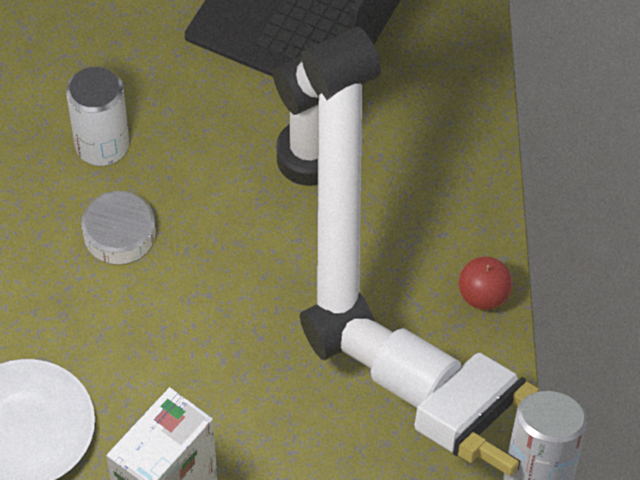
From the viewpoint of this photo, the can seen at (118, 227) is 2.54 metres away.
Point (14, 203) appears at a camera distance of 2.60 metres.
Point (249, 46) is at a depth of 2.71 metres.
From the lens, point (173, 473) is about 2.27 metres away.
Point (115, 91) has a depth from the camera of 2.54 metres.
